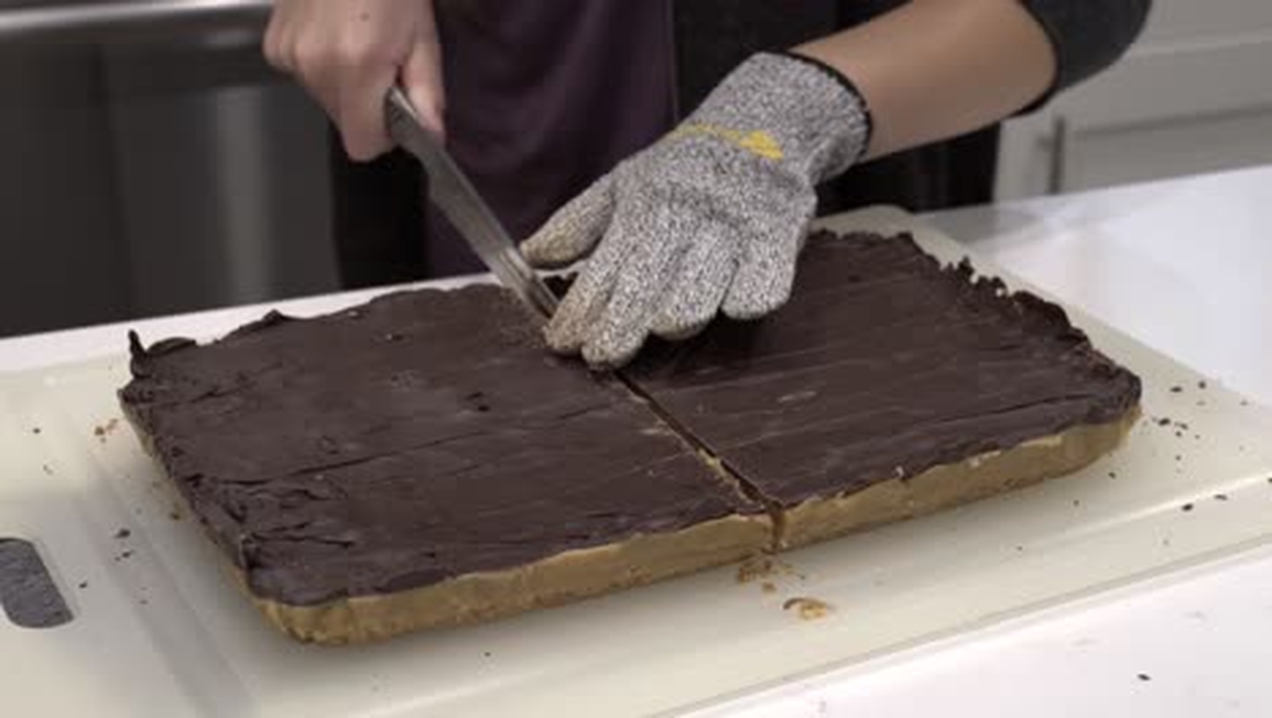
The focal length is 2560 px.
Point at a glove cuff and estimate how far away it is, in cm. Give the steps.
Position in the image: (789, 112)
Edge pixels: (710, 96), (871, 131)
Size in pixels = √((871 - 710)² + (131 - 96)²) = 165 px
Real size ≈ 7.7 cm
Distance = focal length × real size / size in pixels = 2560 × 7.7 / 165 = 119.5 cm
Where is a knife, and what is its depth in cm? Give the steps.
Position in the image: (466, 205)
Edge pixels: (387, 99), (550, 316)
Size in pixels = √((550 - 387)² + (316 - 99)²) = 271 px
Real size ≈ 12.4 cm
Distance = focal length × real size / size in pixels = 2560 × 12.4 / 271 = 117.1 cm
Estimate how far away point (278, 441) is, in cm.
102.6
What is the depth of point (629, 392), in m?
1.074
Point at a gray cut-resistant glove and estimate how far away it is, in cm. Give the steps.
Position in the image: (702, 210)
Edge pixels: (553, 346), (849, 82)
Size in pixels = √((849 - 553)² + (346 - 82)²) = 397 px
Real size ≈ 17.4 cm
Distance = focal length × real size / size in pixels = 2560 × 17.4 / 397 = 112.2 cm
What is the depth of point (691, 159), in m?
1.133
